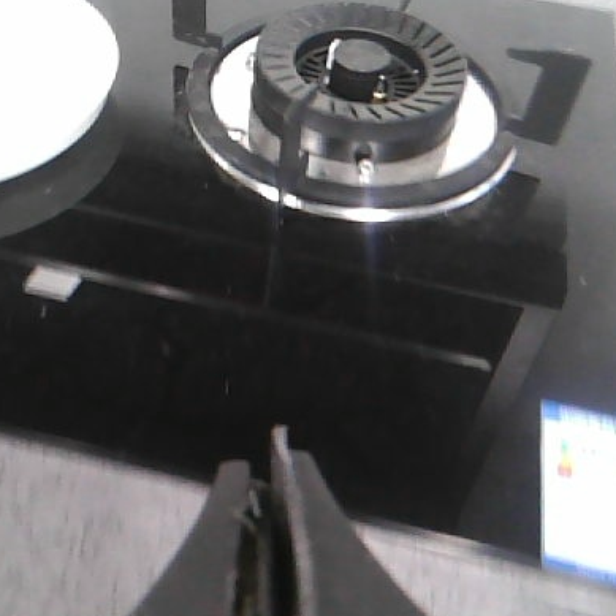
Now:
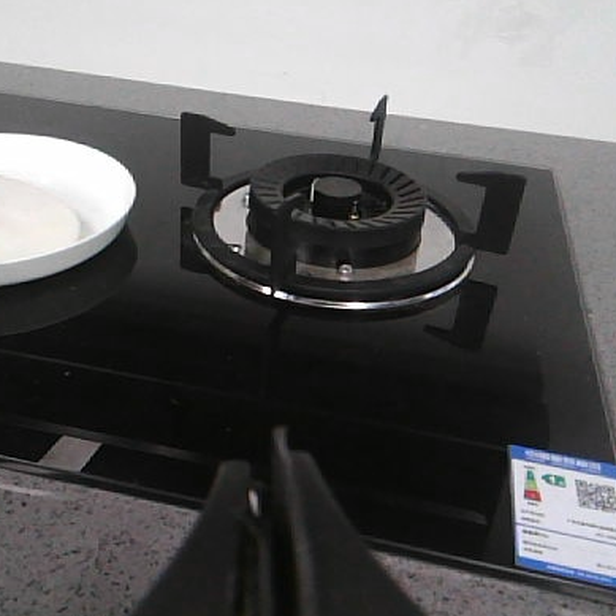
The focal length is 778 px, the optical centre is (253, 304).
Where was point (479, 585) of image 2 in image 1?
[498, 581]
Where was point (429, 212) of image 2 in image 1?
[468, 86]
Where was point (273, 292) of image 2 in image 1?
[280, 197]
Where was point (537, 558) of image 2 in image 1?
[565, 551]
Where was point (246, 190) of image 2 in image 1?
[251, 49]
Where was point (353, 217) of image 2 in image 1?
[378, 97]
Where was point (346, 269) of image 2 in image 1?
[366, 167]
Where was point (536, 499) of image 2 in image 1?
[567, 474]
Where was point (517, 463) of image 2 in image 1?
[549, 425]
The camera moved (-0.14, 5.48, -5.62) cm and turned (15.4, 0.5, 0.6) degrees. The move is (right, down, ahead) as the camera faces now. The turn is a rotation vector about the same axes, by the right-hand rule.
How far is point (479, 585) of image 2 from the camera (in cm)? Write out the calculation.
Same point in image 1: (498, 581)
Lens distortion: small
Without the rotation = (498, 581) rotated by (-15.4, -0.5, -0.6) degrees = (531, 844)
Disparity in y = 844 - 585 = 259 px
Pixels from centre = 844 - 304 = 540 px
Depth = (focal length · move down - pixels from centre · move ahead) / disparity = (778 · 5.48 - 540 · (-5.62)) / 259 = (4263.44 - (-3034.8)) / 259 = 7298.24 / 259 = 28.2 cm
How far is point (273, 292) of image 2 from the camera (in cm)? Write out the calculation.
Same point in image 1: (280, 197)
Lens distortion: small
Without the rotation = (280, 197) rotated by (-15.4, -0.5, -0.6) degrees = (273, 407)
Disparity in y = 407 - 292 = 115 px
Pixels from centre = 407 - 304 = 103 px
Depth = (focal length · move down - pixels from centre · move ahead) / disparity = (778 · 5.48 - 103 · (-5.62)) / 115 = (4263.44 - (-578.86)) / 115 = 4842.3 / 115 = 42.1 cm
